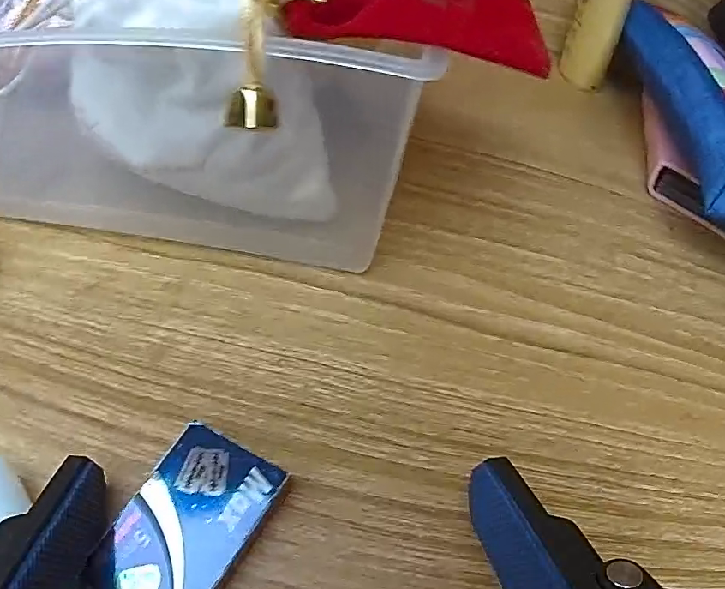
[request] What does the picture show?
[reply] A gripper's two fingers are over a wood-grain surface, with a shiny blue packet near the left finger and a clear plastic bin behind.
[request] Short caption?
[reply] Gripper above a cluttered wooden tabletop
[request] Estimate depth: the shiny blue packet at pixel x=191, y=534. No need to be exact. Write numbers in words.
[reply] One hundred two millimetres
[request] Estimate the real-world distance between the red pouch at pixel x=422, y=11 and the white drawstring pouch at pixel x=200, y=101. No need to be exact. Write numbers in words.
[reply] Sixty millimetres
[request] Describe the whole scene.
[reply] A wood-grain surface holds a translucent plastic bin with a white cloth item inside, and red fabric and a gold-colored bell-shaped end at its rim. A shiny blue packet lies by the left of two dark gripper fingers in the foreground. At the upper right are a tan cylindrical object and some blue and pink items.
